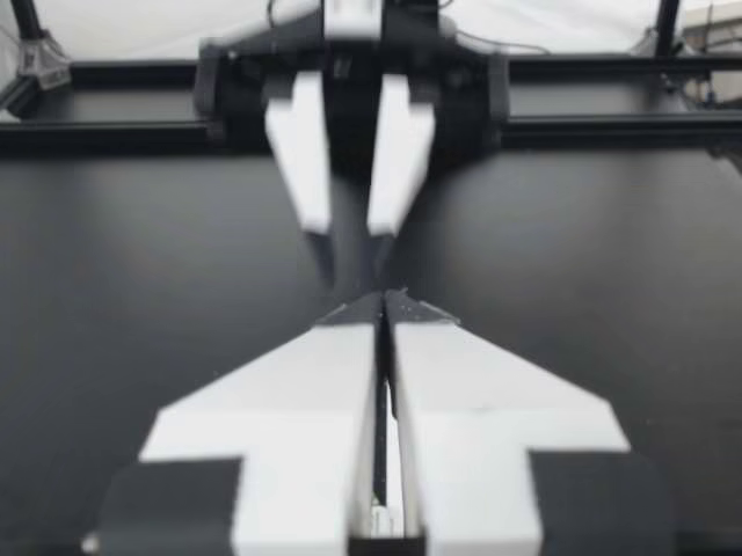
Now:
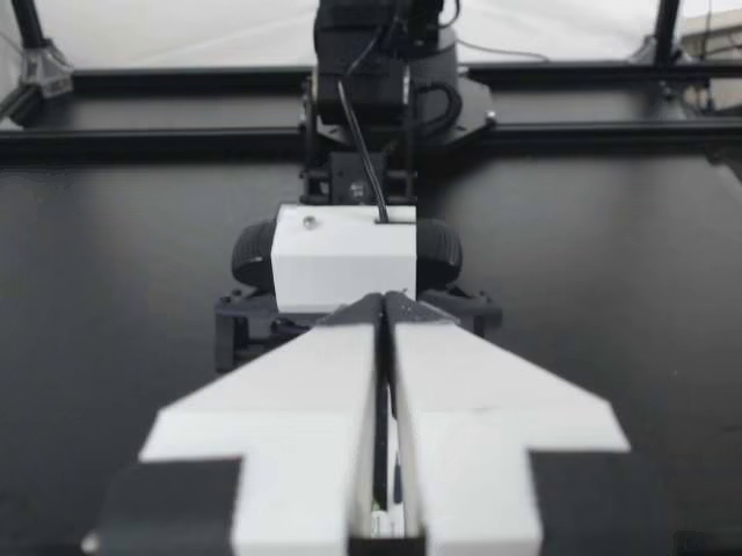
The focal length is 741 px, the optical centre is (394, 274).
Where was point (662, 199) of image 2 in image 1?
[663, 194]
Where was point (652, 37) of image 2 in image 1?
[653, 29]
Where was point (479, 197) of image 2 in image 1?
[479, 191]
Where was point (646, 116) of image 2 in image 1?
[646, 109]
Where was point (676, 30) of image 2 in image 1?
[678, 22]
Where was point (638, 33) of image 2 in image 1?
[639, 25]
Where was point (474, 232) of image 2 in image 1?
[475, 227]
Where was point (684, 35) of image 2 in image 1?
[686, 27]
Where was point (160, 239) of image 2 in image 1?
[159, 233]
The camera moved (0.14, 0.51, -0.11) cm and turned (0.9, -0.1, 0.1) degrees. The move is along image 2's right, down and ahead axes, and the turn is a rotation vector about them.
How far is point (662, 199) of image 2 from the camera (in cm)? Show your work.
In image 1: (663, 194)
Lens distortion: small
With the camera's turn undone = (663, 194) rotated by (-0.9, 0.1, -0.1) degrees = (664, 205)
Shift in y = 205 − 199 = 6 px, too small to triangulate
Depth ≈ 65.7 cm
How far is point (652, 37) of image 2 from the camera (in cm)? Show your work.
In image 1: (653, 29)
Lens distortion: small
With the camera's turn undone = (653, 29) rotated by (-0.9, 0.1, -0.1) degrees = (653, 41)
Shift in y = 41 − 37 = 4 px, too small to triangulate
Depth ≈ 86.9 cm
